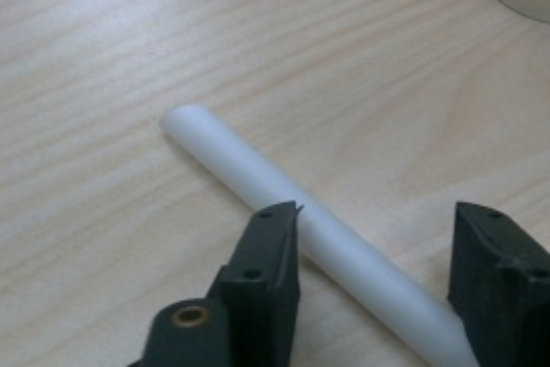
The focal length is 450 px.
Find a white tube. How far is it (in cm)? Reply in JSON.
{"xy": [338, 247], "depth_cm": 10.6}
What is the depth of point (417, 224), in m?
0.12
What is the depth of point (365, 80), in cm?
14.2
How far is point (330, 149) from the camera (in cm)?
13.0
